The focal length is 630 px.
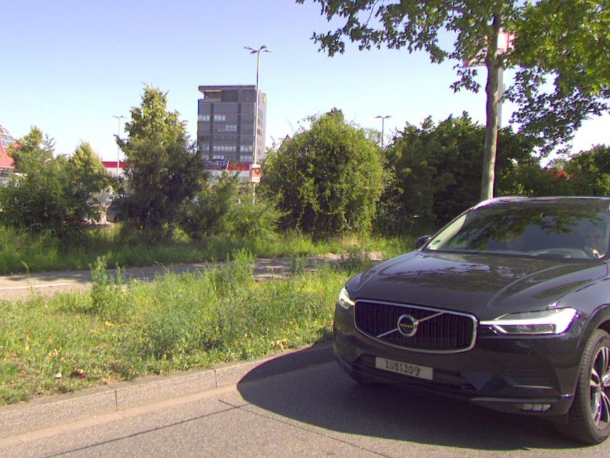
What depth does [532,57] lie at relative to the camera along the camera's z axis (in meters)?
15.8

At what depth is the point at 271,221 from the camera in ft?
62.2

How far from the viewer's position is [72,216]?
1449 cm

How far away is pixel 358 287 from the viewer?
200 inches

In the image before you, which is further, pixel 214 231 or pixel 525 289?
pixel 214 231

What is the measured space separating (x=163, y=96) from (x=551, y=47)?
47.3 feet

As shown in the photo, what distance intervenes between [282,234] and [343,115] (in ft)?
16.4

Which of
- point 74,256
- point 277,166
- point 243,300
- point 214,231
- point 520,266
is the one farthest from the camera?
point 277,166

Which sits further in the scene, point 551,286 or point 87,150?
point 87,150

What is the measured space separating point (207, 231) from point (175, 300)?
37.5 ft

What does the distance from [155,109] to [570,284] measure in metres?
21.8

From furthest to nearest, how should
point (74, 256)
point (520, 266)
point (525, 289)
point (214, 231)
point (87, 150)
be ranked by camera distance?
point (87, 150), point (214, 231), point (74, 256), point (520, 266), point (525, 289)

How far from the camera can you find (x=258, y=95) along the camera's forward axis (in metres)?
46.1

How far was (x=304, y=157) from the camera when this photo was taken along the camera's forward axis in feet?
69.6

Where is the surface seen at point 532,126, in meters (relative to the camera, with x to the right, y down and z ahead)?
(8.69, -3.90, 26.71)

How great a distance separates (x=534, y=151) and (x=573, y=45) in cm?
1357

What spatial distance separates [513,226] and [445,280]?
244 centimetres

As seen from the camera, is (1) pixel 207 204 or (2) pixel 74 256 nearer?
(2) pixel 74 256

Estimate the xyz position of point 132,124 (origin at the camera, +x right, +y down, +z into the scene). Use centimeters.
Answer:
(-703, -409, 2484)

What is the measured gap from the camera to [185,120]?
25860 mm

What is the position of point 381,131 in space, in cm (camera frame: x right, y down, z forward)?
(276, -354, 2458)

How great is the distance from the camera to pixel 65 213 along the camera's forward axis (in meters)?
14.0

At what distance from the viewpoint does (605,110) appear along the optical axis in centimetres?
2634
